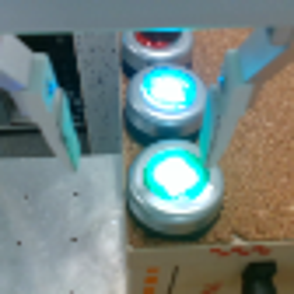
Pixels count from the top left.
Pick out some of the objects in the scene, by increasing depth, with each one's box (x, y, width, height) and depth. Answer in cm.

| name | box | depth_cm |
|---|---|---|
| round silver push light | [126, 140, 98, 94] | 23.9 |
| cork-topped box | [126, 28, 168, 266] | 27.9 |
| round silver push light | [126, 63, 80, 77] | 28.3 |
| round silver push light | [122, 32, 70, 42] | 32.1 |

